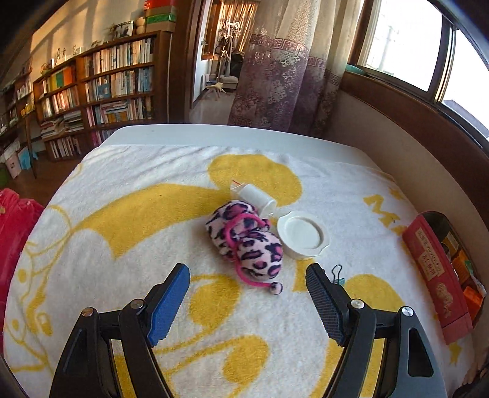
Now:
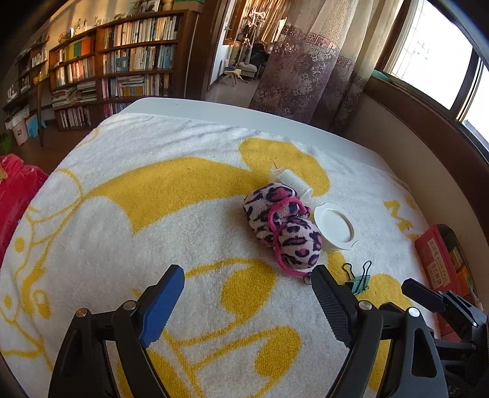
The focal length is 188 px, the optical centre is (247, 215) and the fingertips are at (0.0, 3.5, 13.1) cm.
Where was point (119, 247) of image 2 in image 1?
[104, 272]
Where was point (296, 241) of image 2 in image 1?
[252, 254]
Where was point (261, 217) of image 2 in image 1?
[221, 235]
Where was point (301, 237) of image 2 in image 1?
[256, 250]
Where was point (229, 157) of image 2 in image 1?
[198, 179]
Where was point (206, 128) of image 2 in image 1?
[177, 152]
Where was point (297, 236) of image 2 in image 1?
[252, 249]
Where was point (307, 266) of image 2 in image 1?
[269, 277]
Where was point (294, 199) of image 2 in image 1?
[248, 214]
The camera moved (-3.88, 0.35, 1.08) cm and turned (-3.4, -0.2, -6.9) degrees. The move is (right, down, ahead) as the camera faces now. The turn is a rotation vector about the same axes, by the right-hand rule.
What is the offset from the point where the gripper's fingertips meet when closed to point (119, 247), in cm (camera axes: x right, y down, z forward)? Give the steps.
In image 1: (104, 272)
Lens distortion: too large to triangulate
Depth by eye ≈ 13.8 cm
Right of the camera ≈ -11.3 cm
Down from the camera ≈ 2.8 cm
From the fingertips = (right, down, depth) - fingertips = (-11.3, 2.8, 13.8) - (0.0, 3.5, 13.1) = (-11.3, -0.7, 0.7) cm
Would the fingertips close on that exact spot? no
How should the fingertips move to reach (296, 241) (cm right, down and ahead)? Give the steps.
In image 1: (252, 254)
Lens distortion: small
Without the rotation = (252, 254) rotated by (3.4, 0.2, 6.9) degrees = (249, 243)
Parallax in x = 249 - 296 = -47 px
Pixels from centre = 249 - 247 = 2 px
Depth = (focal length * move right - pixels from centre * move ahead) / parallax = (188 * (-3.88) - 2 * 1.08) / (-47) = (-729.44 - 2.16) / (-47) = -731.6 / (-47) = 15.6 cm
Right of the camera = (x - centre x) * depth / focal length = (296 - 247) * 15.6 / 188 = 4.1 cm
Down from the camera = (y - centre y) * depth / focal length = (241 - 215) * 15.6 / 188 = 2.2 cm
From the fingertips = (right, down, depth) - fingertips = (4.1, 2.2, 15.6) - (0.0, 3.5, 13.1) = (4.1, -1.3, 2.5) cm
Would the fingertips close on that exact spot? no
